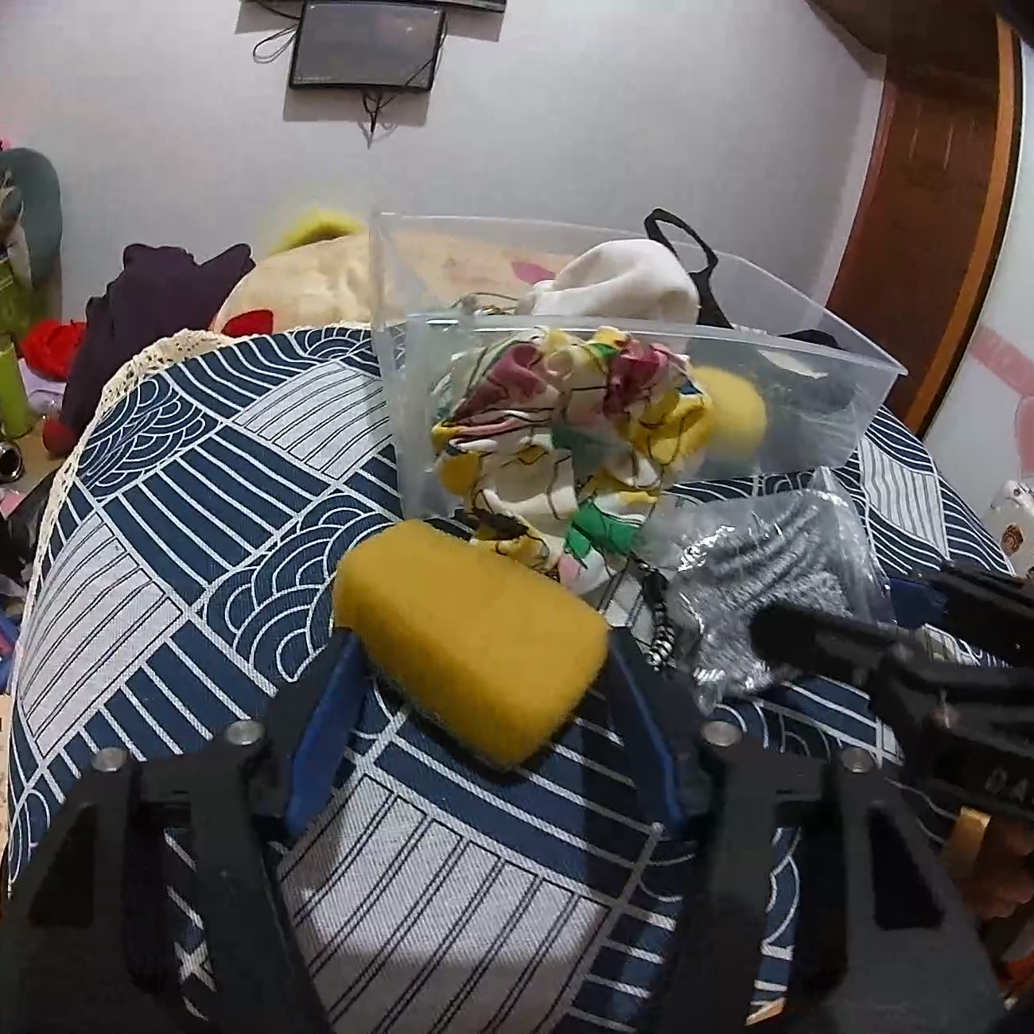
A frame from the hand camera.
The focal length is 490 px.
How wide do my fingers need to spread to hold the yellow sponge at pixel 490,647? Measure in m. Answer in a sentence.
The yellow sponge at pixel 490,647 measures 0.042 metres across.
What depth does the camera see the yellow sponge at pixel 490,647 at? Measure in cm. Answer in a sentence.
The yellow sponge at pixel 490,647 sits 10.1 centimetres from the camera.
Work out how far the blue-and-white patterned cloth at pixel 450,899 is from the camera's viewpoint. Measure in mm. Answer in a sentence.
In this image, the depth of the blue-and-white patterned cloth at pixel 450,899 is roughly 87 millimetres.
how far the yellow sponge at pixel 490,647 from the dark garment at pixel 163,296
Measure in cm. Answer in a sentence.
Measured in 3D, the distance from the yellow sponge at pixel 490,647 to the dark garment at pixel 163,296 is 67.1 centimetres.
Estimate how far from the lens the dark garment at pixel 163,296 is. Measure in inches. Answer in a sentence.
The camera is separated from the dark garment at pixel 163,296 by 19.8 inches.
